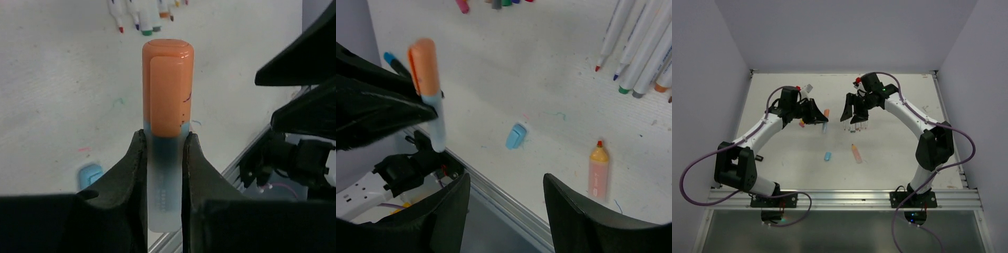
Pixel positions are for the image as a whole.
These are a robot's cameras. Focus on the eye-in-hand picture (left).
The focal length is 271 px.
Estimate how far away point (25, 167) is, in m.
0.241
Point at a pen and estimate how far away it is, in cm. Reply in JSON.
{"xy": [164, 187], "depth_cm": 13.6}
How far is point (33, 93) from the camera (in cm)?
23.6
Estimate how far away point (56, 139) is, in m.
0.258
